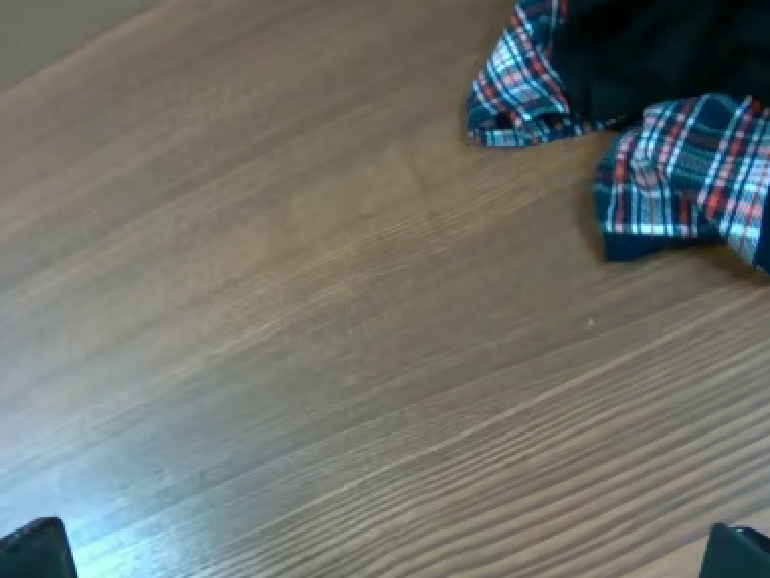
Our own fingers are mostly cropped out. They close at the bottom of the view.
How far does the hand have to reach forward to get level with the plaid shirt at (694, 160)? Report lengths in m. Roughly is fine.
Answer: about 0.30 m
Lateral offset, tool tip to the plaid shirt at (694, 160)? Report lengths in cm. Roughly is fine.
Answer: 16 cm right
